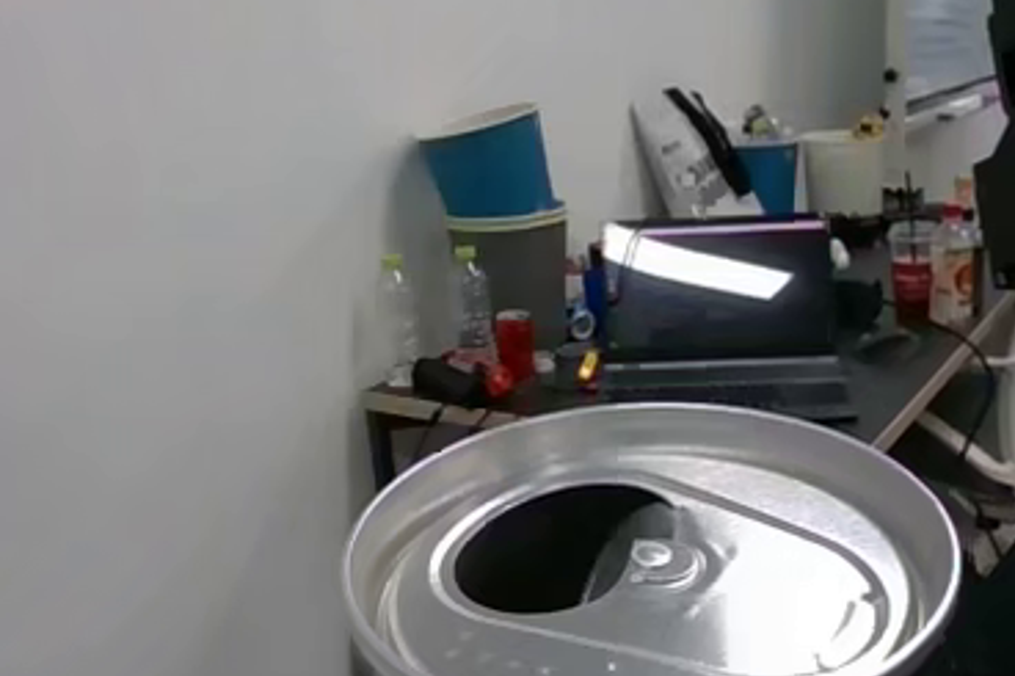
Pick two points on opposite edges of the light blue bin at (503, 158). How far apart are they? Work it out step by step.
Real size: about 17.7 cm
Edges: (433, 179), (544, 155)
Apparent size = sqrt((544 - 433)^2 + (179 - 155)^2) = 114 px
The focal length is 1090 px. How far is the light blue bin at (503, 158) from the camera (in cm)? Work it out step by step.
Depth = focal length * real size / apparent size = 1090 * 17.7 / 114 = 169.2 cm
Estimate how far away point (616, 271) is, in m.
1.70
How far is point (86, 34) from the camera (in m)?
1.22
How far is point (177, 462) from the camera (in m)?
1.39
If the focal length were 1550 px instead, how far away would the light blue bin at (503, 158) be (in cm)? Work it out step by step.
Depth = focal length * real size / apparent size = 1550 * 17.7 / 114 = 240.7 cm
